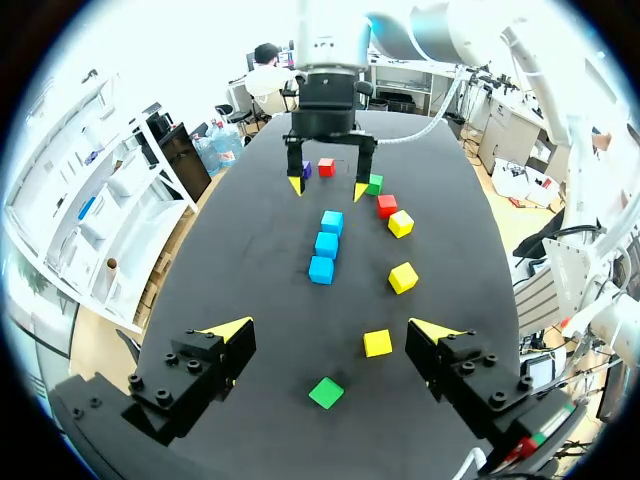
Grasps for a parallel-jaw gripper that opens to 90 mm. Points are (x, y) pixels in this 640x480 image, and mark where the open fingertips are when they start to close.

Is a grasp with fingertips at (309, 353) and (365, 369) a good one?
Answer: No

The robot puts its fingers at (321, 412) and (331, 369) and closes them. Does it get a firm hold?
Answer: Yes

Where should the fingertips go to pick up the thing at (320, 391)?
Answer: [[313, 379], [343, 403]]

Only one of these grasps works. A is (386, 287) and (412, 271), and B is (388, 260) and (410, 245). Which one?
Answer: A

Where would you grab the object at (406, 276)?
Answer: [[382, 265], [421, 298]]

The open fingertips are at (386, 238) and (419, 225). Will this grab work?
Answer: Yes

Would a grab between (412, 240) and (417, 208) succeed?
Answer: No

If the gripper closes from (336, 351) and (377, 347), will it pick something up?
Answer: No

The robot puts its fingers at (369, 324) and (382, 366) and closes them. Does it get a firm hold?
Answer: Yes

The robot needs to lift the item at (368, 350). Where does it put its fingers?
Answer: [[356, 348], [394, 342]]

